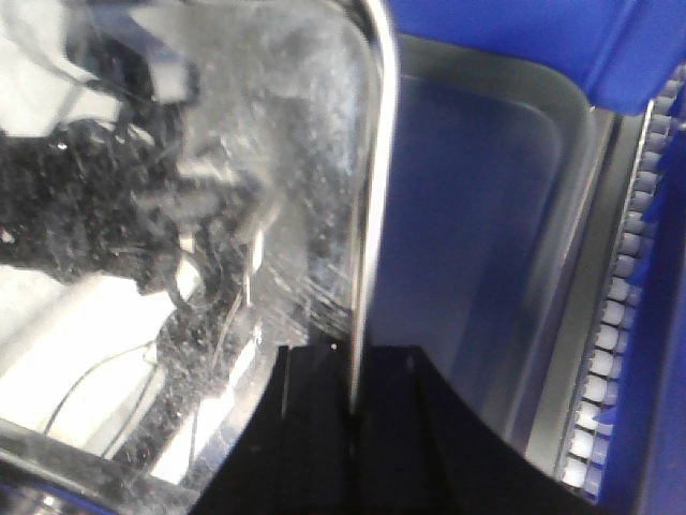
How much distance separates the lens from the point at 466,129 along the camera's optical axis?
231 millimetres

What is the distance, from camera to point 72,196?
17.8cm

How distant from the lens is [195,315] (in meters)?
0.170

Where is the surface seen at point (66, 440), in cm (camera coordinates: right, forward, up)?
(-10.8, 20.9, -7.8)

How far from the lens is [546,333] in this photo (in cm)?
20.4

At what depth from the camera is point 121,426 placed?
0.201 m

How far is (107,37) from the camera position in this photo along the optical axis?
0.541 ft

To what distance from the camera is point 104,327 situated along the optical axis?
0.647 feet

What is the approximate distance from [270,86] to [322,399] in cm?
7.9

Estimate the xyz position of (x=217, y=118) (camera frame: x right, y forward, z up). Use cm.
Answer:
(-3.5, 14.8, 3.4)

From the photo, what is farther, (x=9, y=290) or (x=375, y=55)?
(x=9, y=290)

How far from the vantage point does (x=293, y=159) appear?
0.443 feet

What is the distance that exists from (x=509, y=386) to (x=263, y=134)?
128 mm

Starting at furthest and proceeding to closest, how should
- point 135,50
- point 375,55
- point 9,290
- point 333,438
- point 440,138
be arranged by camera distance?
1. point 440,138
2. point 9,290
3. point 135,50
4. point 375,55
5. point 333,438

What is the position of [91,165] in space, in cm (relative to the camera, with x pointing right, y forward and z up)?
(-8.2, 17.3, 2.4)

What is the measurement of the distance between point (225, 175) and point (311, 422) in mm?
81

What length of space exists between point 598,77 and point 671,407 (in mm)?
126

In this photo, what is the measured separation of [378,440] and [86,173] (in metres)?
0.136

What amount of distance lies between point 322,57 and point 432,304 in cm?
11.8

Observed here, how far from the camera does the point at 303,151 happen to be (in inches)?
5.23

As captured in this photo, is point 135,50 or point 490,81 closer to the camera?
point 135,50

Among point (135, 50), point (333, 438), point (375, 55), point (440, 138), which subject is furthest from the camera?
point (440, 138)
